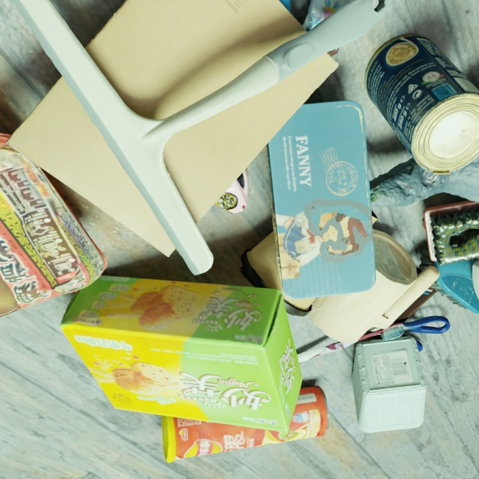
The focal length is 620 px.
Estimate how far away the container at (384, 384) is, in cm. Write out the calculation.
Edge pixels: (390, 339), (390, 430)
True span parallel to the image plane ~ 11.9 cm
Apparent span = 430 - 339 = 91 px
Depth = focal length * true span / apparent span = 620 * 11.9 / 91 = 81.1 cm
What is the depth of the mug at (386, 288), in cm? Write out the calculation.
Edge pixels: (404, 249), (329, 337)
True span parallel to the image plane ~ 13.0 cm
Apparent span = sqrt((404 - 329)**2 + (337 - 249)**2) = 116 px
Depth = focal length * true span / apparent span = 620 * 13.0 / 116 = 69.5 cm
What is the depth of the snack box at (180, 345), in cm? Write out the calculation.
Edge pixels: (60, 326), (298, 361)
True span parallel to the image plane ~ 24.6 cm
Apparent span = sqrt((298 - 60)**2 + (361 - 326)**2) = 241 px
Depth = focal length * true span / apparent span = 620 * 24.6 / 241 = 63.3 cm
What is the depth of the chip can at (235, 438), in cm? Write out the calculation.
Edge pixels: (162, 437), (327, 409)
True span parallel to the image plane ~ 22.2 cm
Apparent span = sqrt((327 - 162)**2 + (437 - 409)**2) = 167 px
Depth = focal length * true span / apparent span = 620 * 22.2 / 167 = 82.4 cm
